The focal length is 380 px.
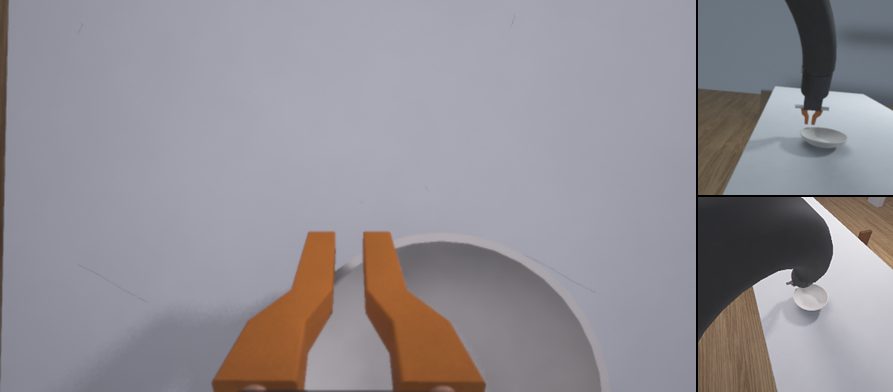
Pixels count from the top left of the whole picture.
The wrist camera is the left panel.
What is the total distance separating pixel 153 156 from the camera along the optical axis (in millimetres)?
162

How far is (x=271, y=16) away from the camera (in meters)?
0.165

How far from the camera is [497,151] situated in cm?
16.3

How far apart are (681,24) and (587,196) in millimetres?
86

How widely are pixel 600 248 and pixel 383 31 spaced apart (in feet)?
0.429

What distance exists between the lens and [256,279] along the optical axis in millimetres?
160

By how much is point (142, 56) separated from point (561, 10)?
0.184m

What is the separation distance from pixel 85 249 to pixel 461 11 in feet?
0.626

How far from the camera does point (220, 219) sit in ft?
0.528

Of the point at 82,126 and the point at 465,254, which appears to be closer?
the point at 465,254

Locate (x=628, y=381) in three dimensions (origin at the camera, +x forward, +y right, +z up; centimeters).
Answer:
(15.8, 11.7, -7.7)

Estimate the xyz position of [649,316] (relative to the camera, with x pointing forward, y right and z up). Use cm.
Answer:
(15.9, 12.7, -5.1)

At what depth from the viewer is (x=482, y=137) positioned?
0.534 feet

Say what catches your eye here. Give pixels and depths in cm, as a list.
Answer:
- bowl (482, 308): 15.4 cm

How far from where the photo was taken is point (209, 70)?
0.164 m

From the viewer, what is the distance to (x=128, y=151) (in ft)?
0.532

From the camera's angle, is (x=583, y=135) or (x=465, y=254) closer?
(x=465, y=254)
